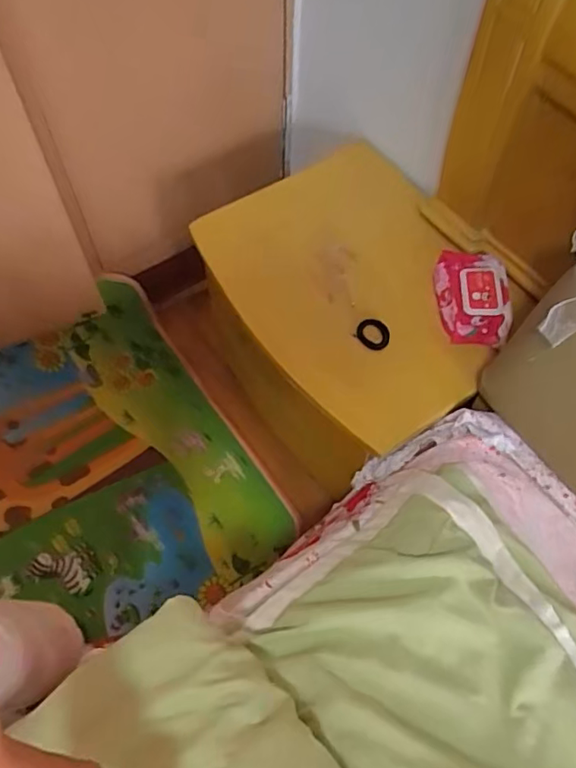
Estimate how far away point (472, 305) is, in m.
0.919
